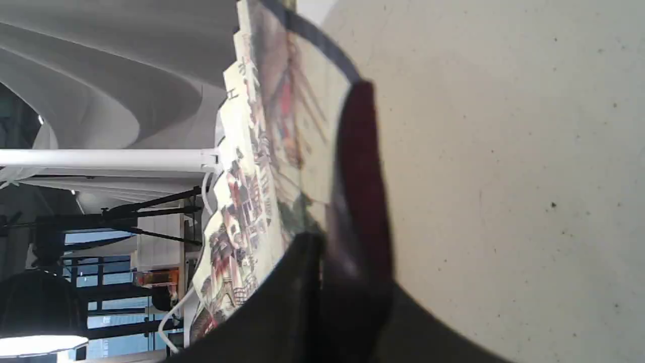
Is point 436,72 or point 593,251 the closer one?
point 593,251

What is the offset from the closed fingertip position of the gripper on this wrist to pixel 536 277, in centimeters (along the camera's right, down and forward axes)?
(6.5, 0.8, 2.1)

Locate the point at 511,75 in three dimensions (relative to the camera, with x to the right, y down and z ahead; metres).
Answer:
(0.062, -0.026, 0.153)

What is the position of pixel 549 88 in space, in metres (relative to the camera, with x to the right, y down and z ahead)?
(0.067, -0.020, 0.138)

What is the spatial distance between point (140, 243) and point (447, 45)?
3.137 m

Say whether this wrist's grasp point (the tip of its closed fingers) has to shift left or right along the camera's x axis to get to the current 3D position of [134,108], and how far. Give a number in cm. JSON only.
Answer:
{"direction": "left", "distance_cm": 94.5}

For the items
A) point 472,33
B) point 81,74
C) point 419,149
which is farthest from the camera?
point 81,74

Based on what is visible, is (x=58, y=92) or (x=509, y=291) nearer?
(x=509, y=291)

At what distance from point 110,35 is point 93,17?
9.8 cm

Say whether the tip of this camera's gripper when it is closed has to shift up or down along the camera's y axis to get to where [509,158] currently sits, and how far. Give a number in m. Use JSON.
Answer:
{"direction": "up", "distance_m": 0.028}

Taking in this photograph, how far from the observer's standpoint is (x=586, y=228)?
12.6 centimetres

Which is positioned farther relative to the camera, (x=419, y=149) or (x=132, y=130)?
(x=132, y=130)

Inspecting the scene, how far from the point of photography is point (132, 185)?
295.9 centimetres

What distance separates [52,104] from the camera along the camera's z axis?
2093 millimetres

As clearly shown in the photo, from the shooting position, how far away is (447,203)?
0.186m

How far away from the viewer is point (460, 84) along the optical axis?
17.8cm

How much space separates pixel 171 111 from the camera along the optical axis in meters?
2.307

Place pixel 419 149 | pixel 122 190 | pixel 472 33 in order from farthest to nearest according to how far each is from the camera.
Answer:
pixel 122 190 > pixel 419 149 > pixel 472 33

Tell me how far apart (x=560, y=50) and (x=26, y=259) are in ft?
15.532

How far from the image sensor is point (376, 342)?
65 millimetres

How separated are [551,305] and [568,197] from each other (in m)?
0.033

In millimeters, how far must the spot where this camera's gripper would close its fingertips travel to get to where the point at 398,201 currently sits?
108

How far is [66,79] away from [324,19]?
6.684ft

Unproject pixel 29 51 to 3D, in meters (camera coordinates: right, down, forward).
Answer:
(-1.188, -0.413, 1.824)

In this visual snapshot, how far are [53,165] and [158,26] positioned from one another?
1.386 meters

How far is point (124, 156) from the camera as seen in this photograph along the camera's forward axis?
59.6cm

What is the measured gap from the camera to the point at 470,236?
17.2 cm
